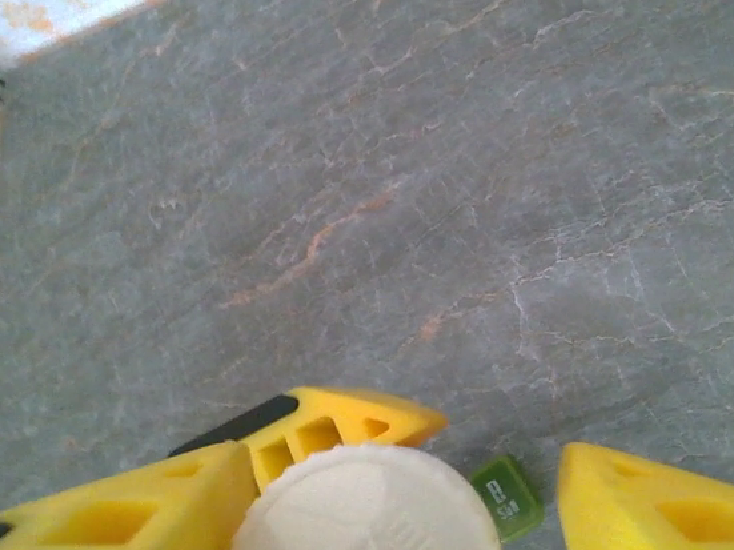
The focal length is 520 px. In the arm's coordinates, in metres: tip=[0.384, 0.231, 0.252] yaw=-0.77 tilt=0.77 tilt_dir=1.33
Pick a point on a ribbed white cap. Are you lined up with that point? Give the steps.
Ribbed white cap: at (367, 524)
Going straight down, the gripper lands at: (407, 468)
Offset right in the picture ≈ 0.000 m
Offset up in the picture ≈ -0.006 m
Picture right, in the arm's axes = (cos(yaw), sin(yaw)) = (cos(-0.77), sin(-0.77)) = (0.718, -0.696)
Picture up, in the arm's axes = (-sin(yaw), cos(yaw)) = (0.696, 0.718)
Move = offset right × picture right + offset up × picture up = 0.000 × (0.718, -0.696) + (-0.006) × (0.696, 0.718) = (-0.004, -0.004) m
Goal = tip + move = (0.384, 0.231) + (-0.004, -0.004) = (0.380, 0.227) m
Distance to move = √((-0.004)² + (-0.004)²) = 0.006 m
Lined up (within 0.02 m)? 0.006 < 0.02, so yes
